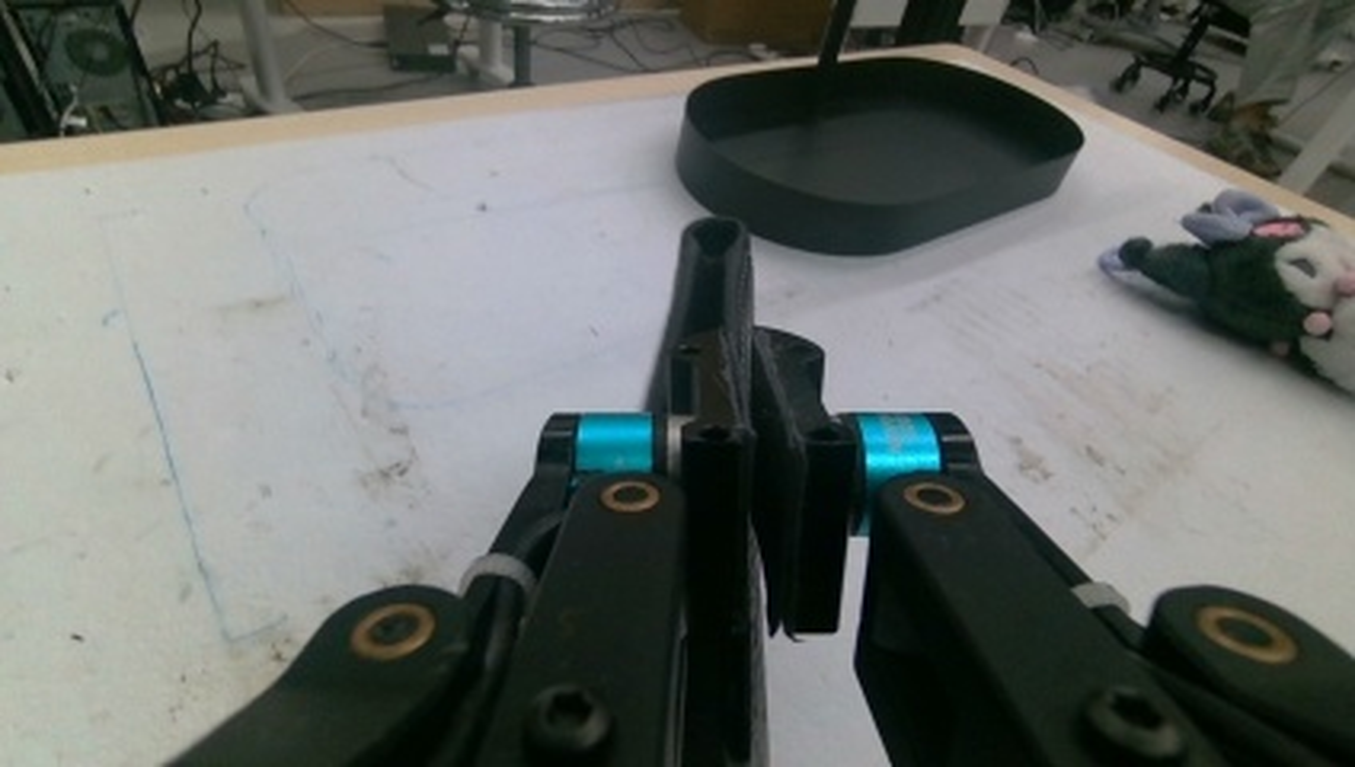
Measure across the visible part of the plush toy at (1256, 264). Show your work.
Physical span ≈ 5.9 cm
Edge pixels: (1226, 327), (1280, 215)
Apparent span = √((1280 - 1226)² + (327 - 215)²) = 124 px
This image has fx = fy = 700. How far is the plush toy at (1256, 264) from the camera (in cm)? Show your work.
Depth = focal length × physical span / apparent span = 700 × 5.9 / 124 = 33.3 cm
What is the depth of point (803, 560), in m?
0.084
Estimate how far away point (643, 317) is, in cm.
28.7
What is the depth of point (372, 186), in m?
0.330
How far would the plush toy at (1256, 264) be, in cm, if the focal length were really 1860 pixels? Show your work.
Depth = focal length × physical span / apparent span = 1860 × 5.9 / 124 = 88.5 cm
